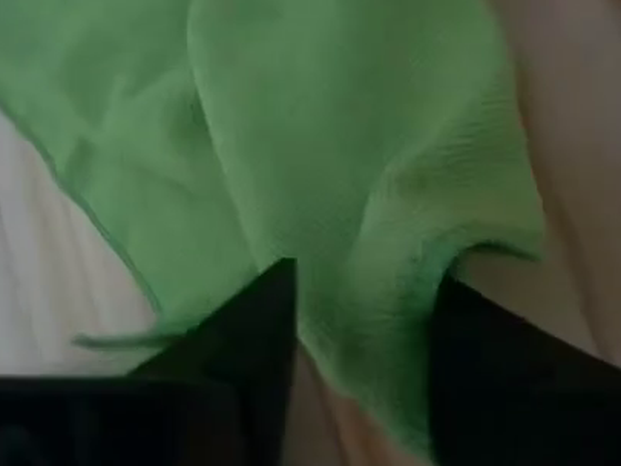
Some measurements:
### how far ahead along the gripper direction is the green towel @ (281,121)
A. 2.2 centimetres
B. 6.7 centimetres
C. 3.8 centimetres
C

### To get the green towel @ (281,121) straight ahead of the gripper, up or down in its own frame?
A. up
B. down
A

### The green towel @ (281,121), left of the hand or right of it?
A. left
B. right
A

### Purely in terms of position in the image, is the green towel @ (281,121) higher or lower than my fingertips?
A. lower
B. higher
B

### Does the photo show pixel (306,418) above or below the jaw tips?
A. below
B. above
A

